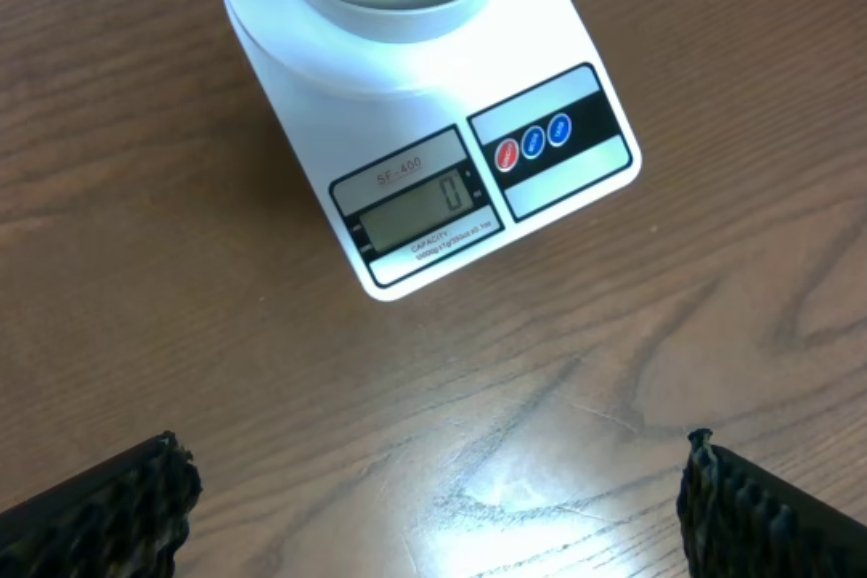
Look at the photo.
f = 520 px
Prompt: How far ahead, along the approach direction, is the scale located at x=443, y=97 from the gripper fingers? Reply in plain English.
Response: 19.0cm more.

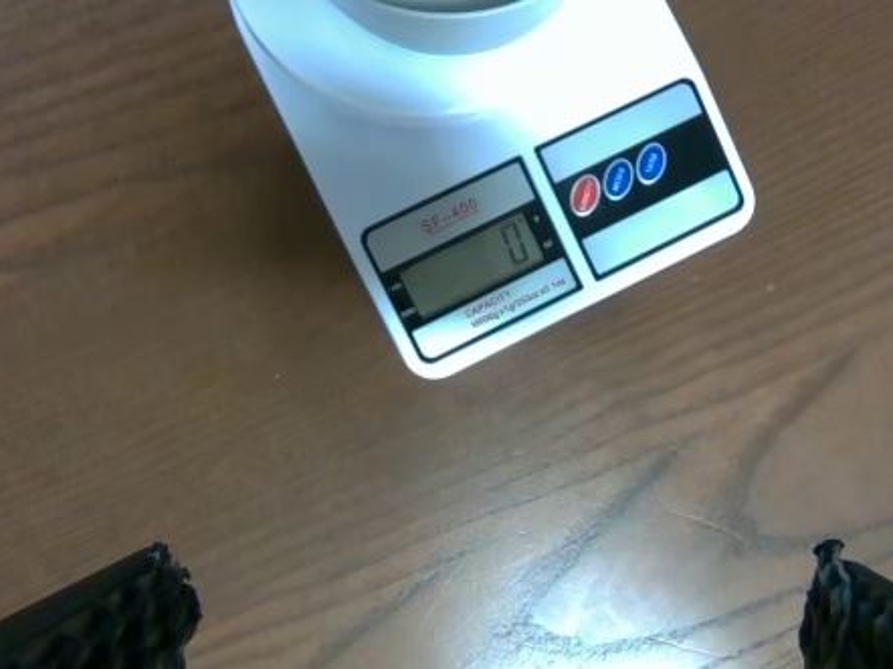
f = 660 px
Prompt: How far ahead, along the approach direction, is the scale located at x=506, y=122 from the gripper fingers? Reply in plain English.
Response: 19.0cm more.

